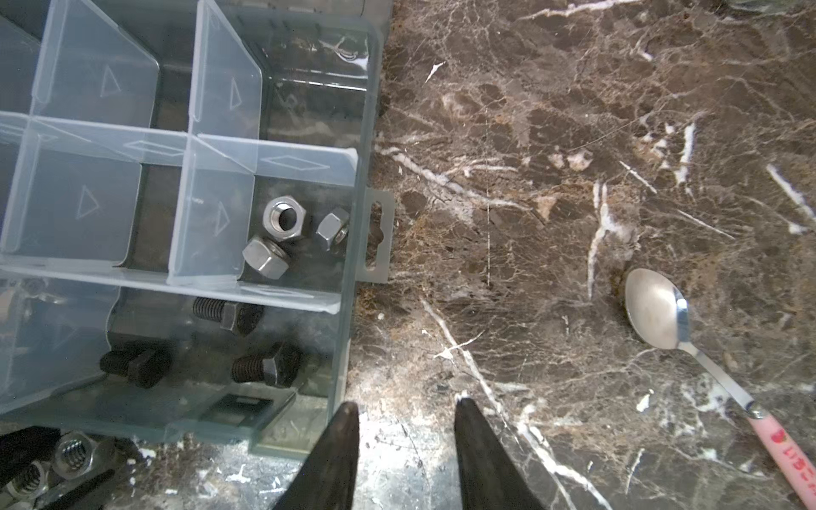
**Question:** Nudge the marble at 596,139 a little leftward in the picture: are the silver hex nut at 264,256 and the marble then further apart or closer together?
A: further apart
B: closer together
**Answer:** B

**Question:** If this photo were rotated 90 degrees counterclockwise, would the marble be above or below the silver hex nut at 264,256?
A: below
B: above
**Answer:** B

